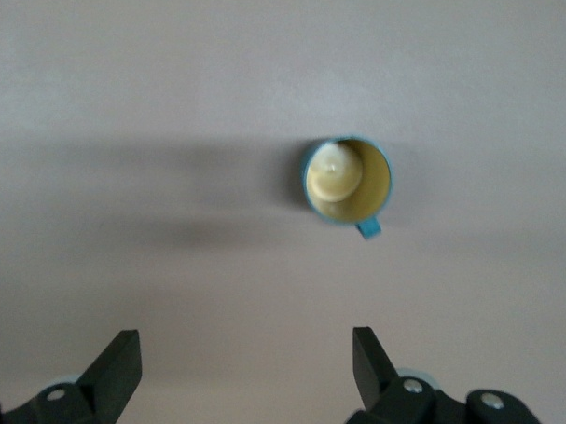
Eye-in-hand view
Say whether the arm needs to shift left or right to align with the cup.
right
I need the approach-axis distance from the fingertips to the cup. Give it in cm. A rough figure will do. Write numbers in words.
twenty-six centimetres
The cup: how far above or below the gripper axis, as the wrist camera sees it? Give it in cm. A rough figure will do. Write numbers in words.
up: seven centimetres
